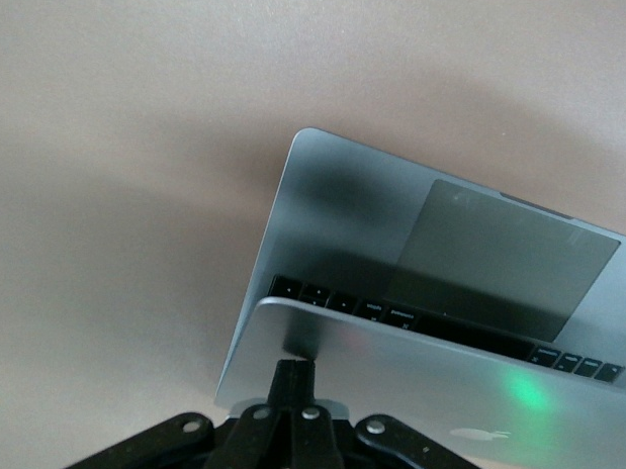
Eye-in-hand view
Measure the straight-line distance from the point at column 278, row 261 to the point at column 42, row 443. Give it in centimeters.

24.5 centimeters or so.

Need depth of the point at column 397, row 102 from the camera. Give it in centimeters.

Roughly 21.3 centimeters.

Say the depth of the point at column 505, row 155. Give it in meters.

Maybe 0.226 meters.

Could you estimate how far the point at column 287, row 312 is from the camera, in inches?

Depth: 6.7 inches.

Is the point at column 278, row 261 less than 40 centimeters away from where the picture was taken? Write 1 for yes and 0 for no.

1

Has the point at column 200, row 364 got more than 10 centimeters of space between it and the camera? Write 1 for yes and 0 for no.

1

